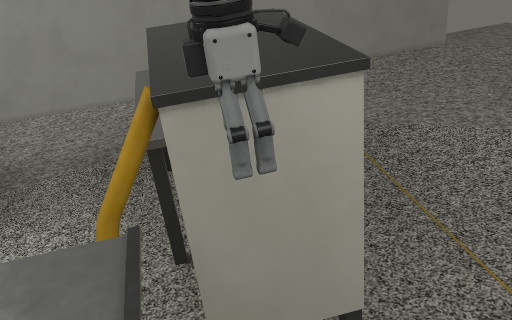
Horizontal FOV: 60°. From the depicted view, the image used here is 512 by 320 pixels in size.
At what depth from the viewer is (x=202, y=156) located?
108.9 cm

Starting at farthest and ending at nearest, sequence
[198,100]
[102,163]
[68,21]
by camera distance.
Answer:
1. [68,21]
2. [102,163]
3. [198,100]

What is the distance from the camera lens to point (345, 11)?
443.5 cm

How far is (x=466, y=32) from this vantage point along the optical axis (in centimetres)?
516.2

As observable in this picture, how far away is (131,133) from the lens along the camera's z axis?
1.119 meters

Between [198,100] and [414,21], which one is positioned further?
[414,21]

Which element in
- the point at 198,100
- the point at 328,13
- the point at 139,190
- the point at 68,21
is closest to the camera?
the point at 198,100

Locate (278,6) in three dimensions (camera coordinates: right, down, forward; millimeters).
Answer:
(214, -1462, 4266)

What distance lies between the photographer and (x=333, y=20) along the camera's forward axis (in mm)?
4447

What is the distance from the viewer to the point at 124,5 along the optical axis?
395.8 centimetres

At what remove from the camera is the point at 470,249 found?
6.434 ft

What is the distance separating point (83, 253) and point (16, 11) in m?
3.697

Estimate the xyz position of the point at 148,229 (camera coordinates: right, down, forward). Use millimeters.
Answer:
(-570, 369, 2375)

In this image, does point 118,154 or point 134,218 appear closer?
point 134,218

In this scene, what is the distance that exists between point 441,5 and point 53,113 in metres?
4.024

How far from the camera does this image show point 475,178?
2.453m

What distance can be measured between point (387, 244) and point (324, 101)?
46.22 inches

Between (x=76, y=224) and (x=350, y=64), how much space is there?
1979mm

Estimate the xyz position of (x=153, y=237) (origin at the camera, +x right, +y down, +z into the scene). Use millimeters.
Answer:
(-528, 399, 2306)

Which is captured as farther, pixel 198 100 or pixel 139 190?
pixel 139 190

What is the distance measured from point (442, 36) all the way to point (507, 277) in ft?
11.916

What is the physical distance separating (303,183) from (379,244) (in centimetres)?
102.8

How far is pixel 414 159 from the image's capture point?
2712mm
